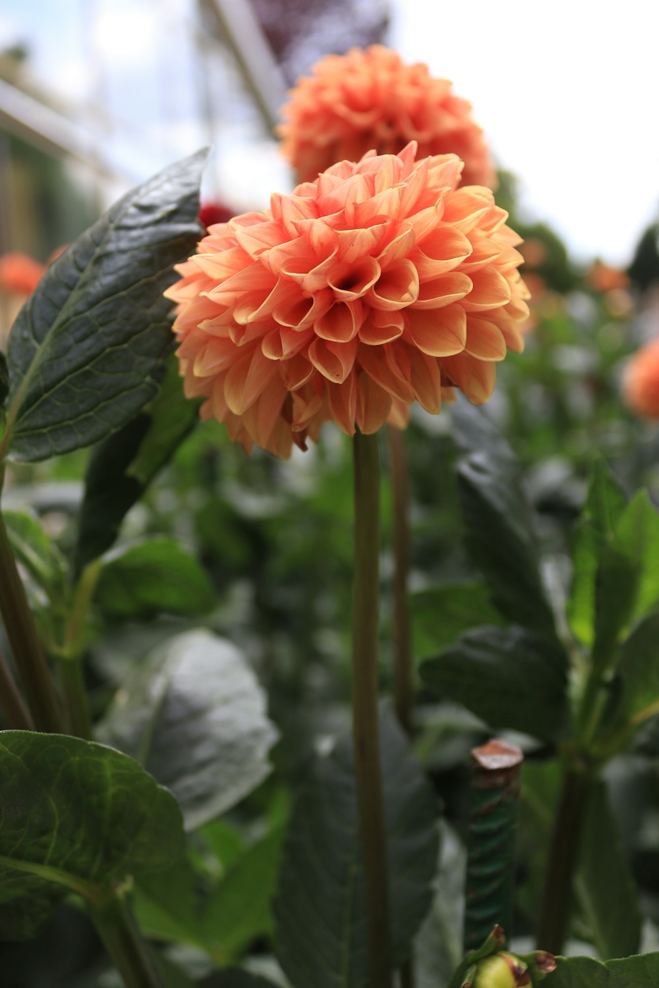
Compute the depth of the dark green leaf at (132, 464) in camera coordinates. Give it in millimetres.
Approximately 372 mm.
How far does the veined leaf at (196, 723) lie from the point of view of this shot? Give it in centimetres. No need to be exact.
41 cm, roughly.
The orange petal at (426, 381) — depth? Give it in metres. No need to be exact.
Roughly 0.29 m from the viewpoint.
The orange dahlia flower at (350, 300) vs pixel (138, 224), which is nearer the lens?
That's the orange dahlia flower at (350, 300).
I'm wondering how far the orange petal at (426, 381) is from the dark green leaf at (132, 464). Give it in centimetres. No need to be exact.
That's roughly 12 cm.
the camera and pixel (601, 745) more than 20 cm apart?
yes
